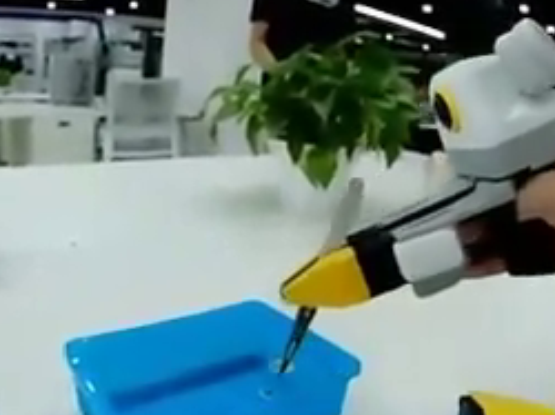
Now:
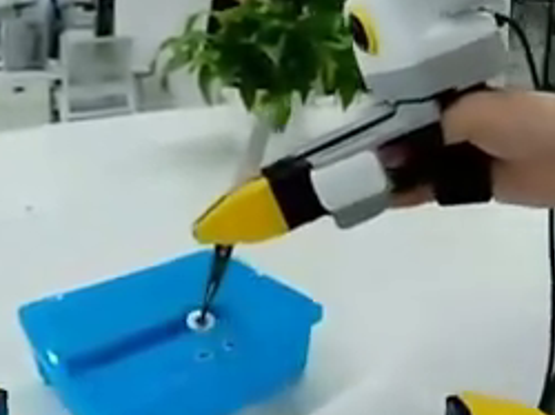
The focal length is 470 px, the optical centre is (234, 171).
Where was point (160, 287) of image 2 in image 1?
[206, 333]
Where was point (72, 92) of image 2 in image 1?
[116, 130]
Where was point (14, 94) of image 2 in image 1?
[59, 127]
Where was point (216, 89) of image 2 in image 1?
[262, 140]
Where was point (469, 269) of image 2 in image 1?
[502, 331]
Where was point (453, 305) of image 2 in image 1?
[485, 365]
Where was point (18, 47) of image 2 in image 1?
[65, 81]
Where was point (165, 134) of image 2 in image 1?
[210, 181]
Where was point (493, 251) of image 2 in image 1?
[527, 314]
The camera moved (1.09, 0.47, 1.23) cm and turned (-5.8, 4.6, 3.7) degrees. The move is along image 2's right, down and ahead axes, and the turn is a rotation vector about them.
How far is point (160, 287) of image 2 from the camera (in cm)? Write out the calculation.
Match in image 1: (206, 333)
Lens distortion: too large to triangulate
Depth ≈ 34.2 cm
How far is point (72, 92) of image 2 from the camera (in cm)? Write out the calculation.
Match in image 1: (116, 130)
Lens distortion: too large to triangulate
Depth ≈ 284.7 cm
